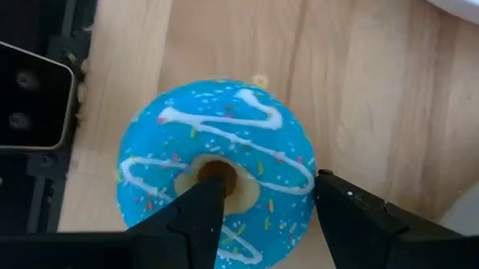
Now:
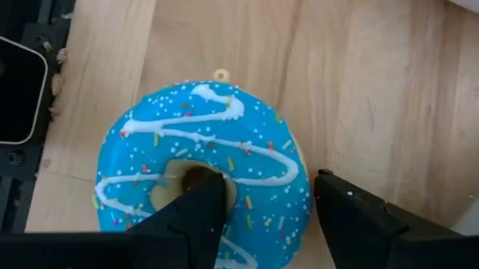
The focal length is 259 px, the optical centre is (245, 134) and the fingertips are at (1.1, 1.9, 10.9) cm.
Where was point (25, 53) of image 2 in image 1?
[54, 67]
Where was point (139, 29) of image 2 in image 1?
[155, 38]
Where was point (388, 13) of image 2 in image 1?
[387, 21]
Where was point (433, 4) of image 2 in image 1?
[429, 13]
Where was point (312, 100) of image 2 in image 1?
[316, 103]
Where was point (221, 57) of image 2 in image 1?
[232, 64]
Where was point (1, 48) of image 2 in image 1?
[33, 63]
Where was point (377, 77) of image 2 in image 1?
[376, 82]
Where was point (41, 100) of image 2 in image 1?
[69, 110]
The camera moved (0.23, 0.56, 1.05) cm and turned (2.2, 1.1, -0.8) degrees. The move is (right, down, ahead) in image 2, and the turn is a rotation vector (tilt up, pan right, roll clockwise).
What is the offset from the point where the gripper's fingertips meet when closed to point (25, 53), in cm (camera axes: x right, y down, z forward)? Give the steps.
Match in image 1: (54, 67)
Lens distortion: small
Without the rotation = (54, 67) rotated by (-2.2, -1.1, 0.8) degrees = (49, 74)
Parallax in x = 49 - 25 = 24 px
Pixels from centre = 49 - 245 = -196 px
Depth = (focal length * move right - pixels from centre * move ahead) / parallax = (259 * 0.23 - (-196) * 1.05) / 24 = (59.57 - (-205.8)) / 24 = 265.37 / 24 = 11.1 cm
Right of the camera = (x - centre x) * depth / focal length = (25 - 245) * 11.1 / 259 = -9.4 cm
Down from the camera = (y - centre y) * depth / focal length = (53 - 134) * 11.1 / 259 = -3.5 cm
From the fingertips = (right, down, depth) - fingertips = (-9.4, -3.5, 11.1) - (1.1, 1.9, 10.9) = (-10.5, -5.4, 0.2) cm
Between the fingers? no
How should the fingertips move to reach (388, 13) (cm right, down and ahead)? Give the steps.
Match in image 1: (387, 21)
Lens distortion: small
Without the rotation = (387, 21) rotated by (-2.2, -1.1, 0.8) degrees = (380, 36)
Parallax in y = 36 - 13 = 23 px
Pixels from centre = 36 - 134 = -98 px
Depth = (focal length * move down - pixels from centre * move ahead) / parallax = (259 * 0.56 - (-98) * 1.05) / 23 = (145.04 - (-102.9)) / 23 = 247.94 / 23 = 10.8 cm
Right of the camera = (x - centre x) * depth / focal length = (388 - 245) * 10.8 / 259 = 6.0 cm
Down from the camera = (y - centre y) * depth / focal length = (13 - 134) * 10.8 / 259 = -5.0 cm
From the fingertips = (right, down, depth) - fingertips = (6.0, -5.0, 10.8) - (1.1, 1.9, 10.9) = (4.9, -6.9, -0.1) cm
Between the fingers? no
